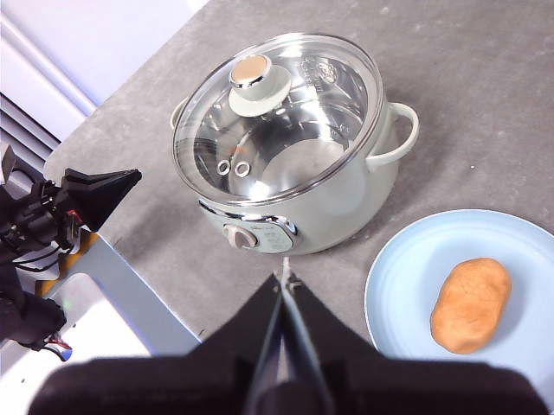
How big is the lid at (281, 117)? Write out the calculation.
True span: about 23.9 cm
Opposite edges: (175, 159), (380, 79)
Apparent span = sqrt((380 - 175)^2 + (159 - 79)^2) = 220 px
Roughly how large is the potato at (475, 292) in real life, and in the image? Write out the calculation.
True span: about 8.7 cm
Opposite edges: (452, 351), (488, 259)
Apparent span = sqrt((488 - 452)^2 + (351 - 259)^2) = 99 px
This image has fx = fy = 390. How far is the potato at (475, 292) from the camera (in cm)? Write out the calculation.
Depth = focal length * true span / apparent span = 390 * 8.7 / 99 = 34.3 cm
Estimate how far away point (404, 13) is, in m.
0.639
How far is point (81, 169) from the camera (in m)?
0.712
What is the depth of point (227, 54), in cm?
75.0
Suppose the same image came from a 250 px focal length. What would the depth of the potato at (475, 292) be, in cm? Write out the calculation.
Depth = focal length * true span / apparent span = 250 * 8.7 / 99 = 22.0 cm
